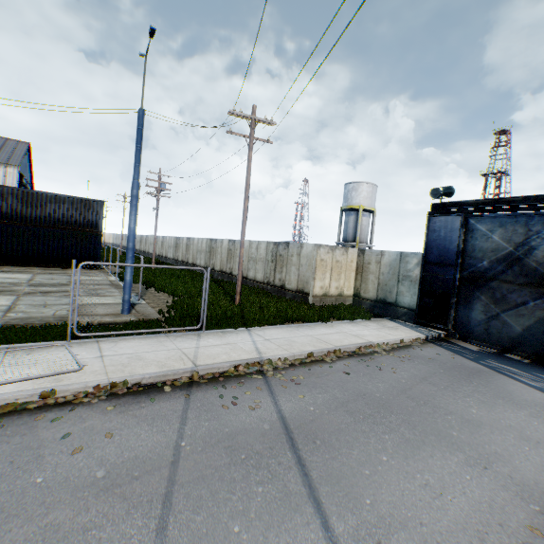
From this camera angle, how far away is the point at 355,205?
3708 centimetres

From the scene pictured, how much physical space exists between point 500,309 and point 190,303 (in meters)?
13.4

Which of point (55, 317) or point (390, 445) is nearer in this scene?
point (390, 445)

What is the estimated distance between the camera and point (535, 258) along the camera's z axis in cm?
1140

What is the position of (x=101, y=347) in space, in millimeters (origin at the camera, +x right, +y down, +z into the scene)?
(-4477, 1984, 8124)

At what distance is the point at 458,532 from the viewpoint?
12.2 ft

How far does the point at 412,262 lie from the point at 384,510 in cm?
1336

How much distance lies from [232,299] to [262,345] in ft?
22.6

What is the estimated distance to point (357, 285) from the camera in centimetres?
1833

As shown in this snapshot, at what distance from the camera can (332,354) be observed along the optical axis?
979 cm

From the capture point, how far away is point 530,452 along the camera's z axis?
18.0 ft

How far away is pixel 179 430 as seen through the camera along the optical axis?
5200 millimetres

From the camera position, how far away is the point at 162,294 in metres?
17.9

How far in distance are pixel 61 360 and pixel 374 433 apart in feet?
22.7

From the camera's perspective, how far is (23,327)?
909 centimetres

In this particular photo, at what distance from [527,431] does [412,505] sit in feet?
13.1

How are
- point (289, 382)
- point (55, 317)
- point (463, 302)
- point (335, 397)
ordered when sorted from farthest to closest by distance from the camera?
point (463, 302) → point (55, 317) → point (289, 382) → point (335, 397)

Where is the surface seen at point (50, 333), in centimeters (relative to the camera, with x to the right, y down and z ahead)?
(-630, 174, 880)

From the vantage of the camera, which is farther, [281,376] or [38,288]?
[38,288]

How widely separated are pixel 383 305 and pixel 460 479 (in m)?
12.6

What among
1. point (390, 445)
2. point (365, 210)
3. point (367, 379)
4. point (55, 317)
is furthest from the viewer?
point (365, 210)

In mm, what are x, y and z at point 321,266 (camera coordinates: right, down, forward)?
(2799, -293, 16923)

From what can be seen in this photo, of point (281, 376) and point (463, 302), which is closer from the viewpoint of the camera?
point (281, 376)
